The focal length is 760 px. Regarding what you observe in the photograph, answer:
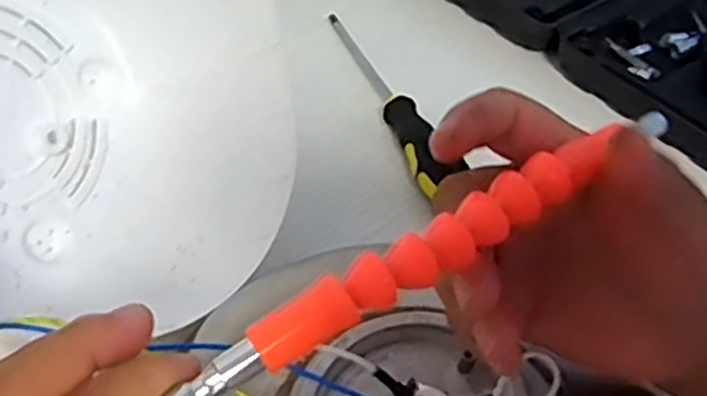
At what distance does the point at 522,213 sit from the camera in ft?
0.716

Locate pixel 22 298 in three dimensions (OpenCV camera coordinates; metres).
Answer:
(-0.167, 0.051, 0.378)

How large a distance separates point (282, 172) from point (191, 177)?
0.215 feet

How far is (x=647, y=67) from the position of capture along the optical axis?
54.5 cm

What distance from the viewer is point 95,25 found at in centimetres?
43.5

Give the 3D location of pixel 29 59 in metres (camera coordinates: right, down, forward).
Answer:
(-0.180, -0.077, 0.413)

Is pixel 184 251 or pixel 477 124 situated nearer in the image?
pixel 477 124

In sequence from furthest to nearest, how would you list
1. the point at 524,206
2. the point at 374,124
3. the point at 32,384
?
1. the point at 374,124
2. the point at 524,206
3. the point at 32,384

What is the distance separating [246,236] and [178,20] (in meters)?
0.137

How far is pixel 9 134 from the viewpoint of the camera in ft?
1.306

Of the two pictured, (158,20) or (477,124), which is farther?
(158,20)

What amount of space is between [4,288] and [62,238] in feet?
0.169

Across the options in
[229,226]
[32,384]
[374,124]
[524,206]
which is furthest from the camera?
[374,124]

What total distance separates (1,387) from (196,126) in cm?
29.0

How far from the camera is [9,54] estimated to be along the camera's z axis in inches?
15.92

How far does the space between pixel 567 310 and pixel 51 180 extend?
28.7cm

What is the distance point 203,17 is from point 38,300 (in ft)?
0.595

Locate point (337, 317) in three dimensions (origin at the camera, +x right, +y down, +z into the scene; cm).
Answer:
(-0.4, 3.0, 19.4)

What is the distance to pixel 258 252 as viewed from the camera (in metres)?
0.388

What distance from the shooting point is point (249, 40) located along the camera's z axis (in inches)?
17.17

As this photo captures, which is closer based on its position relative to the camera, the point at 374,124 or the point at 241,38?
the point at 241,38

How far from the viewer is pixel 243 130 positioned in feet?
1.447

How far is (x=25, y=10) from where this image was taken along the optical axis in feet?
1.381
